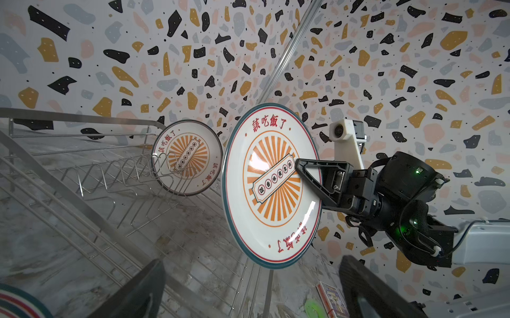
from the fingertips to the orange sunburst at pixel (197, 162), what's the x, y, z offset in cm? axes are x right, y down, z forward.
-13.7, -6.2, 35.8
